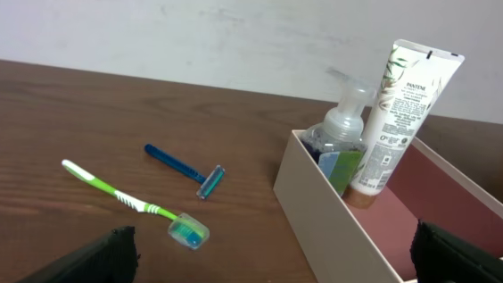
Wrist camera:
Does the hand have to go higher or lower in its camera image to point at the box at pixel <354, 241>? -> Down.
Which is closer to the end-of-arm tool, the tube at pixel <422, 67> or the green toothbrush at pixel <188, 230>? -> The green toothbrush.
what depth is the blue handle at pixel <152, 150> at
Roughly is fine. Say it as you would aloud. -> Three hundred eighty-one millimetres.
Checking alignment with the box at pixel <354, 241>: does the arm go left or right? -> Right.
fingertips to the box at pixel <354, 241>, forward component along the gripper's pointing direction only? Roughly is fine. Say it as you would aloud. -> Ninety-six millimetres.
